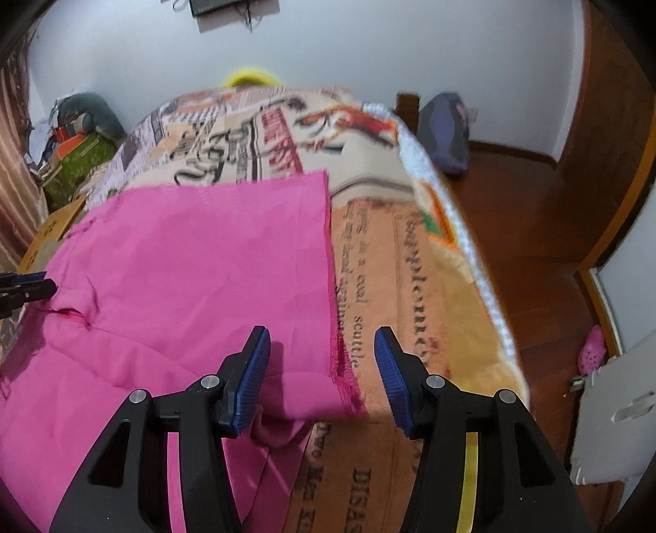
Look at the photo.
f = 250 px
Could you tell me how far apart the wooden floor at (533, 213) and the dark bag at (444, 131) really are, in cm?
63.1
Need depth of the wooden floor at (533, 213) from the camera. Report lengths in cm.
94.4
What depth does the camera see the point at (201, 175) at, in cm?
27.7
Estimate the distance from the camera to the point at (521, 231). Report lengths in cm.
88.5
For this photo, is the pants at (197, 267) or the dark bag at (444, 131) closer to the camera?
pants
